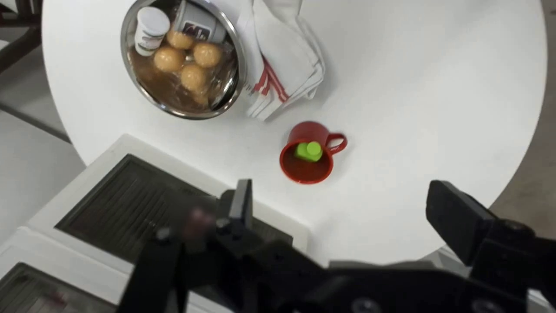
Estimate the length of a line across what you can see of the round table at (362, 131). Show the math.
Actual size ≈ 91.4 cm
Opposite edges: (67, 131), (534, 131)
Size in the image = 534 - 67 = 467 px
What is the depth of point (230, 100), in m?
0.497
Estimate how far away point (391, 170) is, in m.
0.629
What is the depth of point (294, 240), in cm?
71.2
